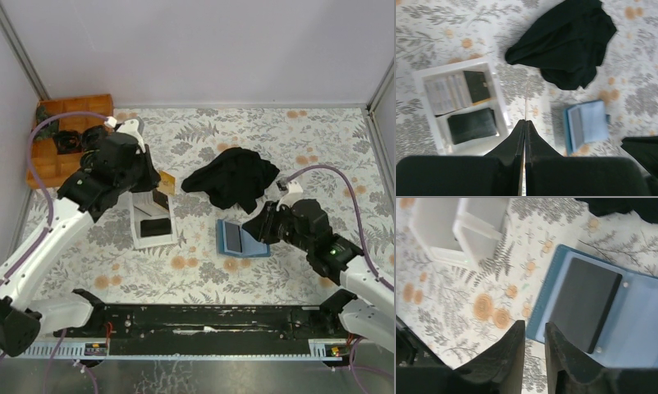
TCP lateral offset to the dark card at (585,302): right: 2.0 inches
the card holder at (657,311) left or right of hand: right
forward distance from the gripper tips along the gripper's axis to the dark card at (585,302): 2.7 inches
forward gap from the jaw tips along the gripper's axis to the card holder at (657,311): 1.7 inches
